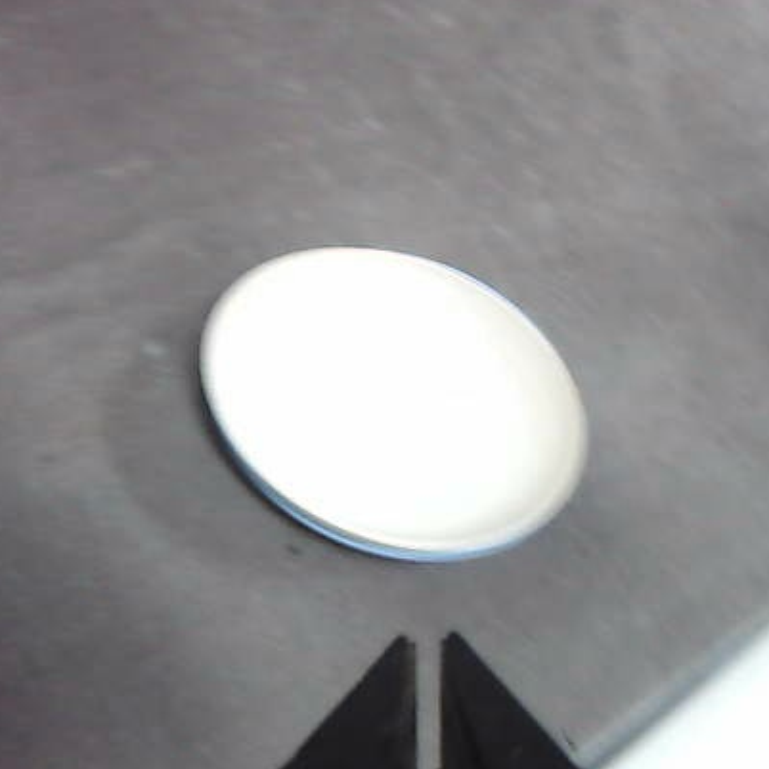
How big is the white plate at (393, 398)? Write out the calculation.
True size ≈ 21.6 cm
Edges: (202, 340), (583, 467)
Apparent size = √((583 − 202)² + (467 − 340)²) = 402 px
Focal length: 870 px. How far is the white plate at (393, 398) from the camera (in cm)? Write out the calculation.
Depth = focal length × true size / apparent size = 870 × 21.6 / 402 = 46.7 cm
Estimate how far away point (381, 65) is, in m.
0.654
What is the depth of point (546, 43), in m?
0.730
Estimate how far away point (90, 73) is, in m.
0.571
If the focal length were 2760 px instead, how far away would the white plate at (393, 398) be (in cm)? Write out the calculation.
Depth = focal length × true size / apparent size = 2760 × 21.6 / 402 = 148.3 cm
